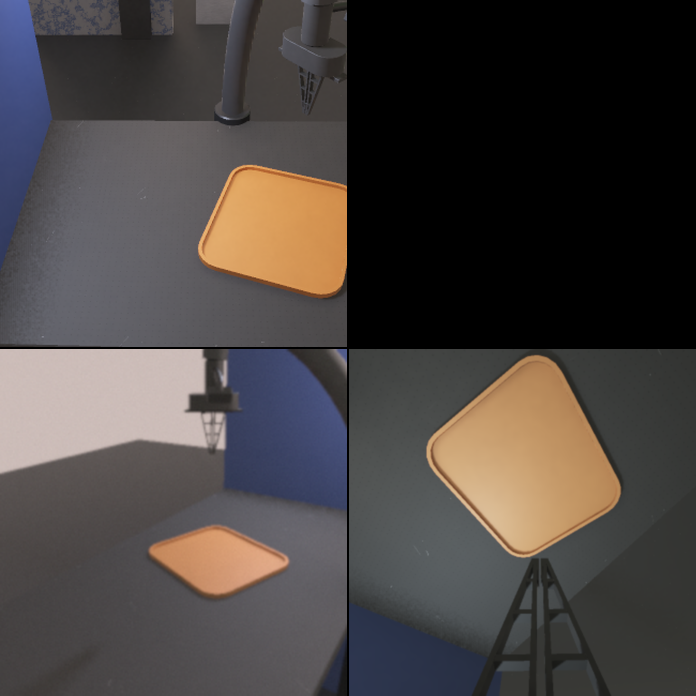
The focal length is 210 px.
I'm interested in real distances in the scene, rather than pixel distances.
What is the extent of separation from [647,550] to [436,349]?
1.552m

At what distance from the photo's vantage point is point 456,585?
550 mm

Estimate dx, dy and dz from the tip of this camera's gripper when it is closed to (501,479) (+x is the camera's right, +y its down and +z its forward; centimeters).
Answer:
(-5.0, -11.3, 26.3)

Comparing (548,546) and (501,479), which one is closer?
(501,479)

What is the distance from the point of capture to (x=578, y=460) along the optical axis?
393 millimetres

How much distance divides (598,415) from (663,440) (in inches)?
5.25

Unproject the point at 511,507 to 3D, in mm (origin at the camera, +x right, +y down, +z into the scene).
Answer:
(-20, -32, 444)

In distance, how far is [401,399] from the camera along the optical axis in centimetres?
37.2

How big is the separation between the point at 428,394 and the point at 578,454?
0.274 m

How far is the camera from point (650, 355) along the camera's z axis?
317mm

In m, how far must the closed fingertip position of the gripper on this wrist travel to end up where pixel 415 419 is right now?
0.364

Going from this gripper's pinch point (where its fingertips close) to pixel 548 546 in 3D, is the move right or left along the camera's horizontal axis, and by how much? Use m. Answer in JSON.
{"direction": "right", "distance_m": 0.047}

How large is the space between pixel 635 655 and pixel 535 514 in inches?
88.11

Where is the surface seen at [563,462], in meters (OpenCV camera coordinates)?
(0.080, -0.114, 0.396)

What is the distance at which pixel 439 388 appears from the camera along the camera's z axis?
14.17 inches

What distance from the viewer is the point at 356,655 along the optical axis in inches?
20.41

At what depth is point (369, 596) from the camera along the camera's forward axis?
1.901 ft

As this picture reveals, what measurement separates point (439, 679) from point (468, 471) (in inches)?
21.03

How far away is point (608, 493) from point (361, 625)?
26.28 inches

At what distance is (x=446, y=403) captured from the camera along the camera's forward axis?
14.54 inches

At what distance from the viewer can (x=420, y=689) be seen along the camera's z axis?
0.534 meters

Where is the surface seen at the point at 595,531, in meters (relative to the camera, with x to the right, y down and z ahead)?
(0.165, 0.018, 0.461)
